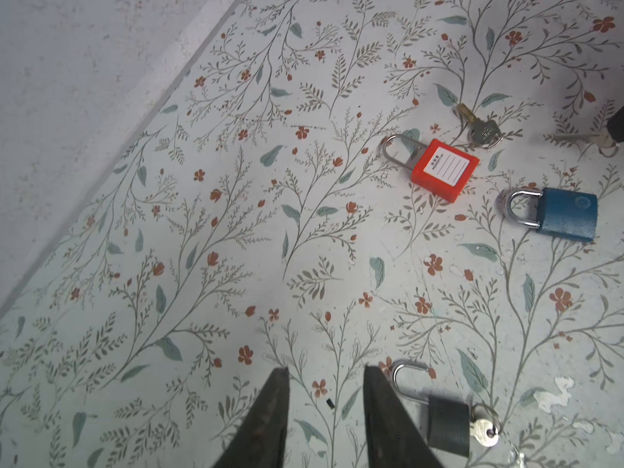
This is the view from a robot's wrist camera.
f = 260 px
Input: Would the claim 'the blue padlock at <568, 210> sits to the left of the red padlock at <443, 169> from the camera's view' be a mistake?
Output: yes
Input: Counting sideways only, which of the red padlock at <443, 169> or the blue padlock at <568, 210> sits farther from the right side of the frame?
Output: the red padlock
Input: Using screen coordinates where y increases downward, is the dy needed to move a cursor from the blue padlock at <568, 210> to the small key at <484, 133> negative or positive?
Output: negative
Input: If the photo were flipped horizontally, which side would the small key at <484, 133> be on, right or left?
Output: left
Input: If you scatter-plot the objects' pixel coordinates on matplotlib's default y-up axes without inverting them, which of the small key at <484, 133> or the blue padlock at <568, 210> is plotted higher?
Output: the blue padlock
